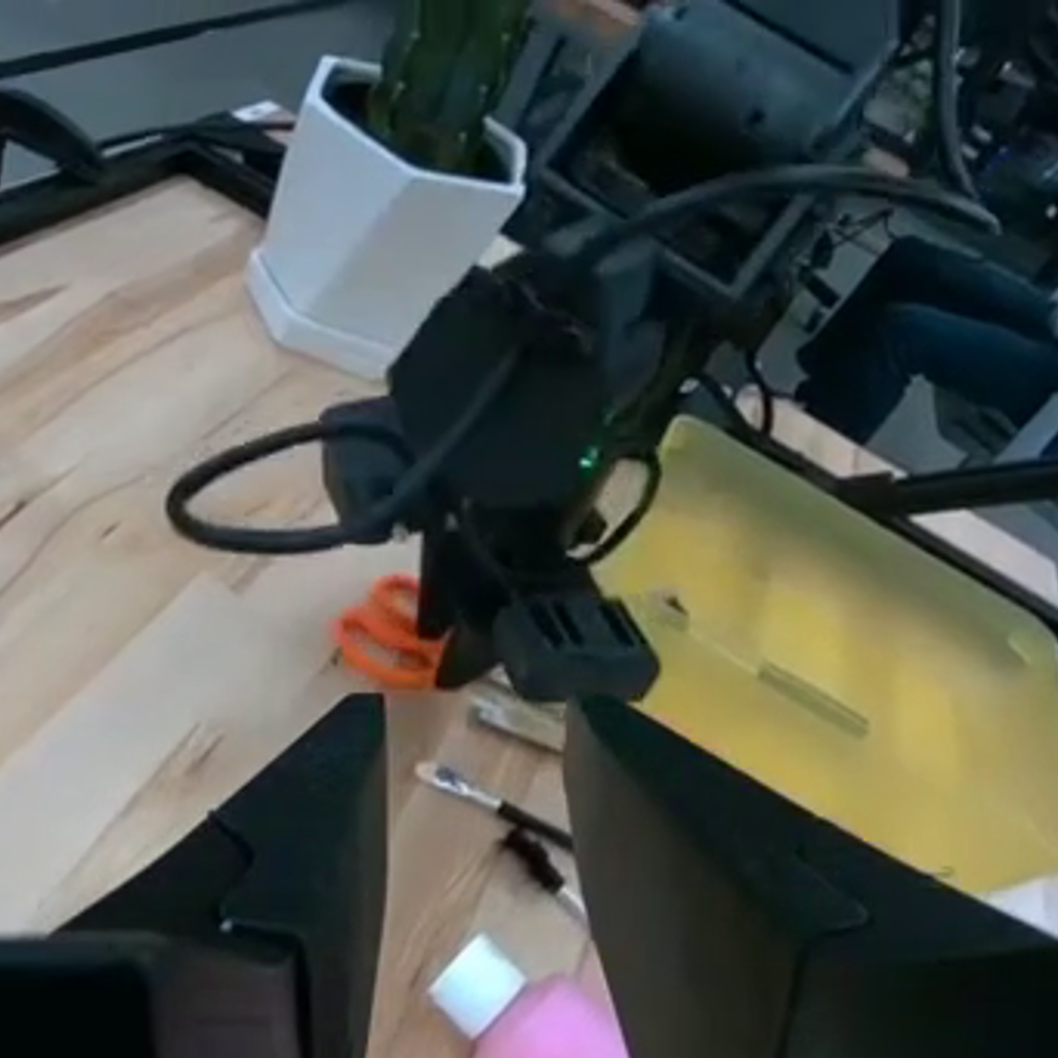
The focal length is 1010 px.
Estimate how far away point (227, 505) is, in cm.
49.8
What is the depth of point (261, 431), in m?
0.547
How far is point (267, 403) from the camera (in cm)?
56.8
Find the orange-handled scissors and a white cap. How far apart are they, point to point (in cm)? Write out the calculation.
Orange-handled scissors: pixel (375, 632), depth ≈ 45.9 cm
White cap: pixel (477, 985), depth ≈ 33.1 cm
Gap in the image plane ≈ 11.4 cm
Depth gap = 45.9 - 33.1 = 12.8 cm
Total distance = √(gap in the image plane² + depth gap²) = √(11.4² + 12.8²) = 17.1 cm
